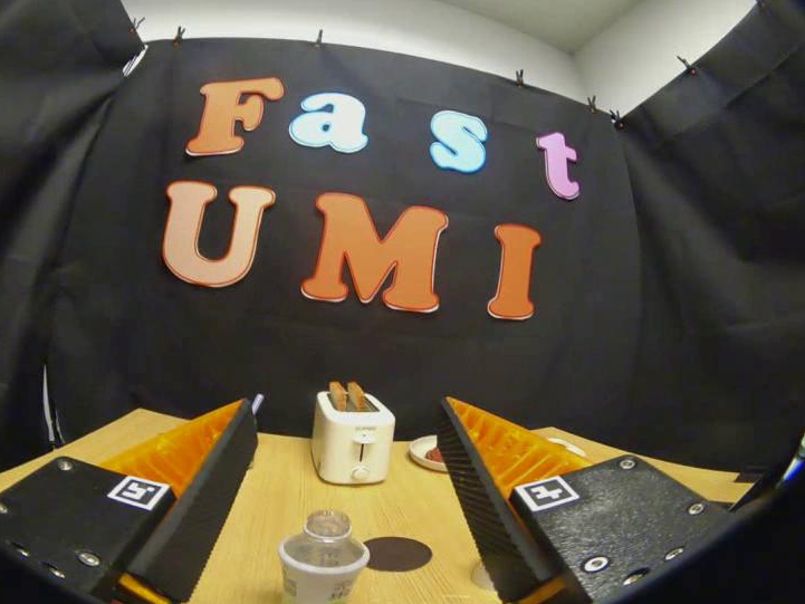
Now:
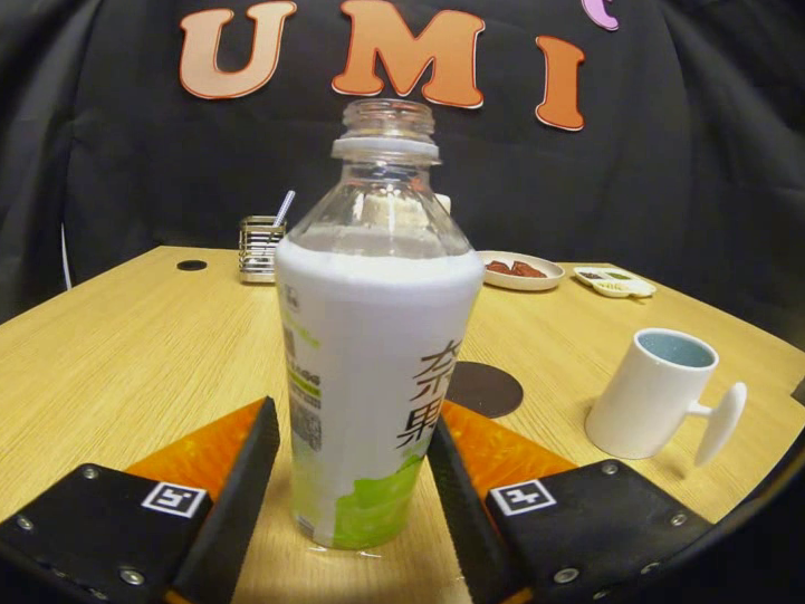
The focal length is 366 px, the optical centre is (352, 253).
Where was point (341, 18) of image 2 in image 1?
[315, 214]
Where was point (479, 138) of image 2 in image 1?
[433, 339]
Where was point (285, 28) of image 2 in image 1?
[263, 219]
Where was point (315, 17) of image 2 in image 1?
[292, 210]
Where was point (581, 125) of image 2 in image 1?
[530, 312]
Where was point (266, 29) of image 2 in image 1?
[245, 217]
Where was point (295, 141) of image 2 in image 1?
[267, 338]
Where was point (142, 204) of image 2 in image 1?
[120, 366]
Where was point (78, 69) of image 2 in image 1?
[71, 216]
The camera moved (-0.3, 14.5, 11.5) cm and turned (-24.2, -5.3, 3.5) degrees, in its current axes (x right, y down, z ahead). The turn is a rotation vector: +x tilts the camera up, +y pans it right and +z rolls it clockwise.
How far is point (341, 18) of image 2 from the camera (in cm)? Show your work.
Match in image 1: (315, 214)
Lens distortion: too large to triangulate
Depth ~ 66.5 cm
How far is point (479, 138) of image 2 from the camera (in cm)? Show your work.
Match in image 1: (433, 339)
Lens distortion: too large to triangulate
Depth ~ 74.9 cm
